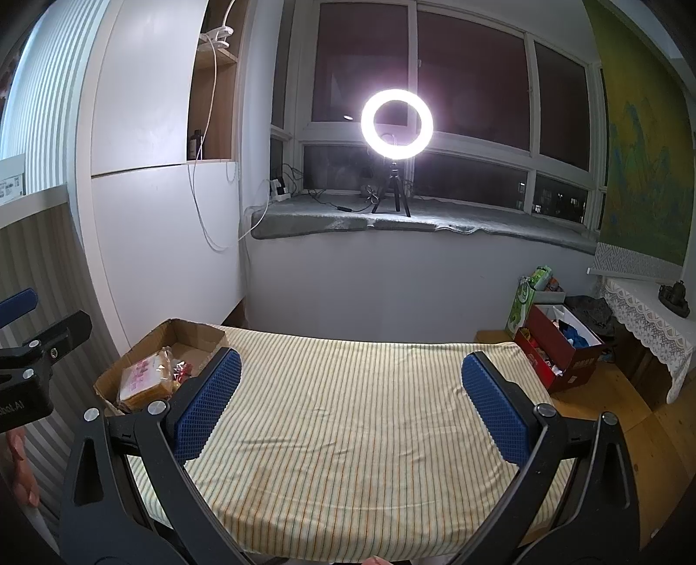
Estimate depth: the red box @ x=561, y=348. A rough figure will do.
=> Approximately 65 cm.
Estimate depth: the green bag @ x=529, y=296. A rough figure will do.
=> Approximately 88 cm.
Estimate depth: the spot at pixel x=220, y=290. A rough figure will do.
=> Approximately 82 cm.
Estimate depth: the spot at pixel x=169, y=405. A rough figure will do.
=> Approximately 6 cm.
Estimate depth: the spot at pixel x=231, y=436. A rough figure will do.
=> Approximately 32 cm.
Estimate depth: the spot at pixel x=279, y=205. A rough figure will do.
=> Approximately 108 cm.
